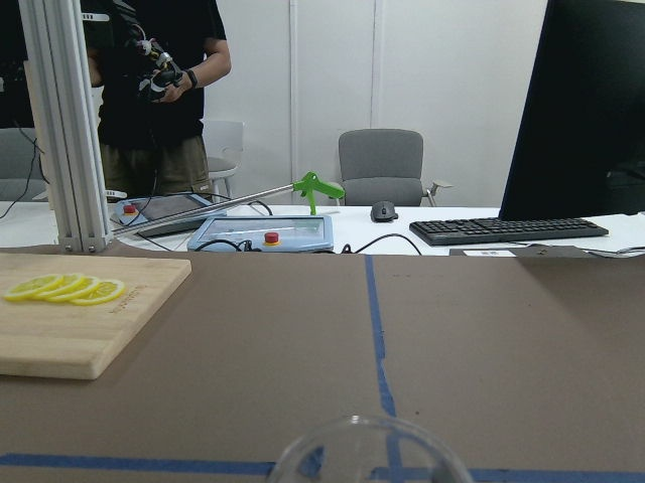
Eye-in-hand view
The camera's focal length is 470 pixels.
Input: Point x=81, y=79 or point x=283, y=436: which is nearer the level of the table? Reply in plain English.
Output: Point x=283, y=436 is lower.
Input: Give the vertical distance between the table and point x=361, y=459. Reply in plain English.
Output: Its height is 1.8 centimetres.
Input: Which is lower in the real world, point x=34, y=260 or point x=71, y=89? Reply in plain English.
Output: It's point x=34, y=260.
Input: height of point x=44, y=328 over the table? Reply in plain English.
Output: It's 1.8 centimetres up.
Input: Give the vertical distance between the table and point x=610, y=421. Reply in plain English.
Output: Its height is 0.0 centimetres.
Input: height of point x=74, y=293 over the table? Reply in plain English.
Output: It's 2.7 centimetres up.
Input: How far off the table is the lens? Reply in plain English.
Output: The camera is at 23.4 centimetres.
